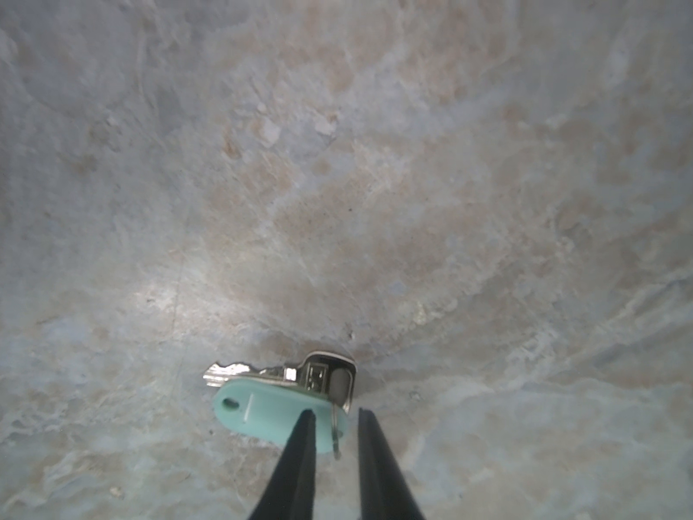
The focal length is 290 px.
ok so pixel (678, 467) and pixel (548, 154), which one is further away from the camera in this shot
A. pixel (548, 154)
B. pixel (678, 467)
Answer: B
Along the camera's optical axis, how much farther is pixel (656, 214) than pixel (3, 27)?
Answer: 23 mm.
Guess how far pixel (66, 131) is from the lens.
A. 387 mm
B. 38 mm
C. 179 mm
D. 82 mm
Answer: D
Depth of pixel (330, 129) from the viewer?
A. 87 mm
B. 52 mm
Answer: A
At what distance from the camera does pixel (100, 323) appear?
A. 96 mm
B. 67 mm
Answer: A
